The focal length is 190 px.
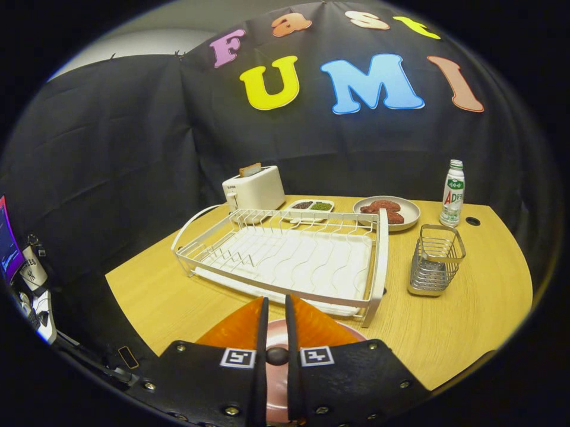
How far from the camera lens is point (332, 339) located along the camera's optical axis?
0.077 meters

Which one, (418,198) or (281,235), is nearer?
(281,235)

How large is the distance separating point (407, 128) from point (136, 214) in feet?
3.922

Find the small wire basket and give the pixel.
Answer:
[435, 261]

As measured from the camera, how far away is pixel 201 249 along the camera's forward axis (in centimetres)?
48.4

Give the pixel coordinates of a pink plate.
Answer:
(276, 335)

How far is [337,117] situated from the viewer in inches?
24.50

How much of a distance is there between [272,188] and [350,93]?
0.503 m

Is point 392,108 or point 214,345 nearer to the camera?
point 214,345

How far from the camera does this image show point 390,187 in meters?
0.643

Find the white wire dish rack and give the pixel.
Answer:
(282, 255)

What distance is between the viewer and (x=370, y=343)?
0.063 meters

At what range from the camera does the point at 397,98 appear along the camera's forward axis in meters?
0.460

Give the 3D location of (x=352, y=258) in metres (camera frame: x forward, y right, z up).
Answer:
(0.351, 0.131, -0.098)

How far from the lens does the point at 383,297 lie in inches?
9.96

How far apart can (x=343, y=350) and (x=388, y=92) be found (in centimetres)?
75.9

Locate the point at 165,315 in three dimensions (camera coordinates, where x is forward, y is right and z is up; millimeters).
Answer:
(260, -220, -215)

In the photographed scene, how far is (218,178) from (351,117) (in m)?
0.769

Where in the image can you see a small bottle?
[453, 194]

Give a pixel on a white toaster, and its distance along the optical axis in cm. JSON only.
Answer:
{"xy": [254, 190], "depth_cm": 58.1}

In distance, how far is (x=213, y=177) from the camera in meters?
1.021

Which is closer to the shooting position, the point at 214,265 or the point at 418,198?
the point at 214,265
